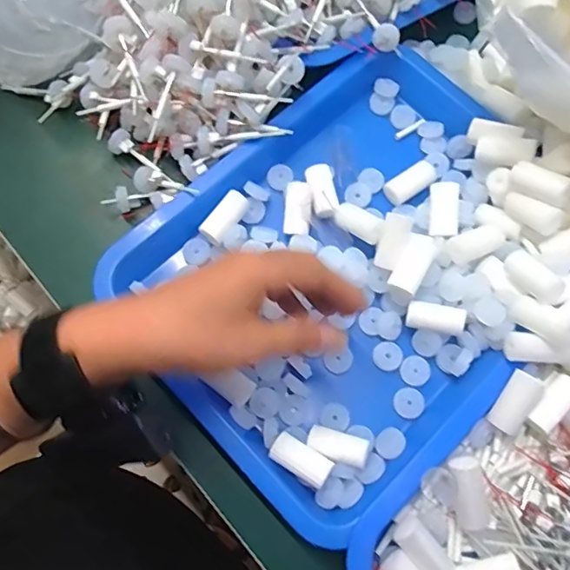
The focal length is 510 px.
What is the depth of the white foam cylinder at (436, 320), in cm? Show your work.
Edge pixels: (406, 312), (465, 323)
Real span ≈ 4.3 cm
Span in pixels = sqrt((465 - 406)^2 + (323 - 312)^2) = 60 px
Depth = focal length * real span / span in pixels = 510 * 4.3 / 60 = 36.5 cm
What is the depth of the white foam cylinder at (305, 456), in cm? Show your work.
Edge pixels: (273, 443), (327, 477)
Real span ≈ 4.2 cm
Span in pixels = sqrt((327 - 273)^2 + (477 - 443)^2) = 64 px
Depth = focal length * real span / span in pixels = 510 * 4.2 / 64 = 33.5 cm
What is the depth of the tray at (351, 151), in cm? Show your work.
Edge pixels: (167, 386), (485, 111)
Real span ≈ 31.8 cm
Span in pixels = sqrt((485 - 167)^2 + (386 - 111)^2) = 420 px
Depth = focal length * real span / span in pixels = 510 * 31.8 / 420 = 38.6 cm
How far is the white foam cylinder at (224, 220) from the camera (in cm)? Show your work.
Edge pixels: (243, 195), (206, 238)
Real span ≈ 4.3 cm
Span in pixels = sqrt((243 - 206)^2 + (238 - 195)^2) = 57 px
Depth = focal length * real span / span in pixels = 510 * 4.3 / 57 = 38.5 cm
